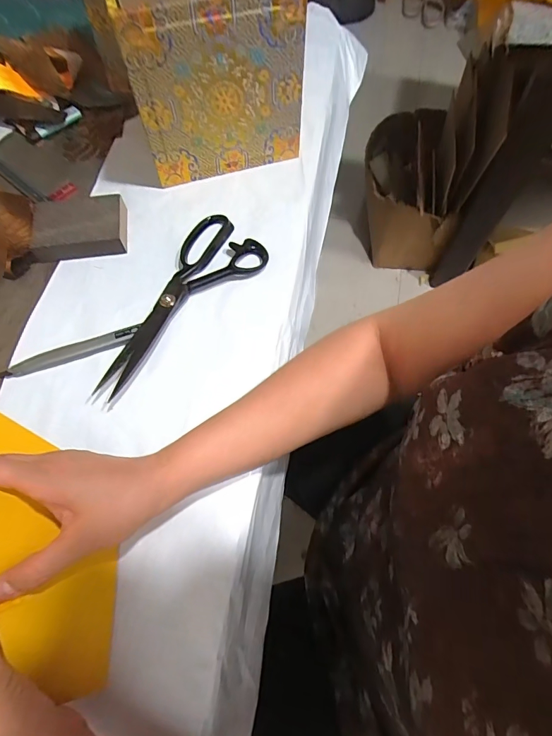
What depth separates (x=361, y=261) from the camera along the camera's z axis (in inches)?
53.51

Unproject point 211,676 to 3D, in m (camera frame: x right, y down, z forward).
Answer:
(-0.048, 0.230, 0.302)

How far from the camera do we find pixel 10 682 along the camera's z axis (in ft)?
0.763

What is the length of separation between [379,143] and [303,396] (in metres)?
1.196

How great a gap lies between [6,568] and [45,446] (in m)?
0.127

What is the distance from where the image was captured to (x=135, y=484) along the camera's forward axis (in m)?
0.289

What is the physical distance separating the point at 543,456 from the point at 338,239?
1.285m

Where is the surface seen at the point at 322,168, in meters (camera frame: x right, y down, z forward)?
(0.066, -0.287, 0.581)

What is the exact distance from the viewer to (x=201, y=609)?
1.036 ft

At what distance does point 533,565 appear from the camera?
17.2 centimetres

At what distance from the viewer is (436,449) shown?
246 mm

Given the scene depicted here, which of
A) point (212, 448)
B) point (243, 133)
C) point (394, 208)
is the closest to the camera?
point (212, 448)

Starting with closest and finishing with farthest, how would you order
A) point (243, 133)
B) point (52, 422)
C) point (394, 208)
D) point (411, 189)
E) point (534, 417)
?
point (534, 417) → point (52, 422) → point (243, 133) → point (394, 208) → point (411, 189)

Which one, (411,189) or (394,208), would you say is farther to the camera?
(411,189)

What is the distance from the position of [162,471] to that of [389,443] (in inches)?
10.01

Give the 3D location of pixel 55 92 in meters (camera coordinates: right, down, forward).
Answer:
(-0.311, -0.389, 0.571)

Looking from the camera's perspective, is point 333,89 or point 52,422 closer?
point 52,422

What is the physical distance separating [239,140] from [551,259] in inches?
15.50

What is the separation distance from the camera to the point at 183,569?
325 millimetres

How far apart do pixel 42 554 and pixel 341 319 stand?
42.88 inches

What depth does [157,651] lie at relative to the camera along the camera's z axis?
0.304 meters

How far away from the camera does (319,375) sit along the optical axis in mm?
342

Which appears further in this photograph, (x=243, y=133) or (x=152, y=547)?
(x=243, y=133)
